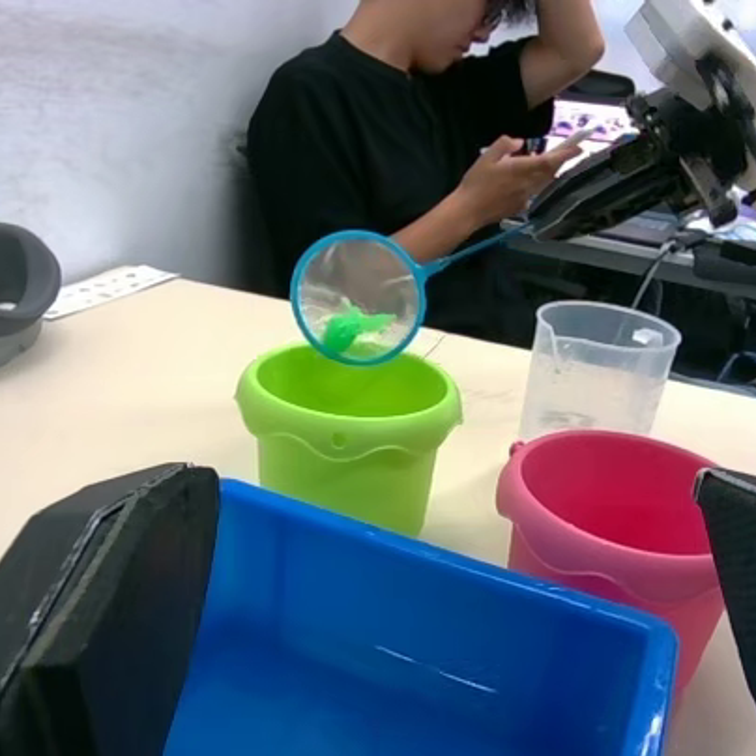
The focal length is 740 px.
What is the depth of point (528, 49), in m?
1.037
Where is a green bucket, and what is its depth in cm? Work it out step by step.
Position in the image: (350, 435)
Endpoints: (238, 386), (434, 454)
Apparent size = √((434 - 238)² + (454 - 386)²) = 207 px
Real size ≈ 10.7 cm
Depth = focal length · real size / apparent size = 740 · 10.7 / 207 = 38.3 cm
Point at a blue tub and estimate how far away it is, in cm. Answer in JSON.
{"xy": [450, 702], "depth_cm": 29.2}
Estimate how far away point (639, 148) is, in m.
0.364
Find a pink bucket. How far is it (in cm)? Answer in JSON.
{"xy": [599, 506], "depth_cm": 38.0}
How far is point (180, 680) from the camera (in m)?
0.086
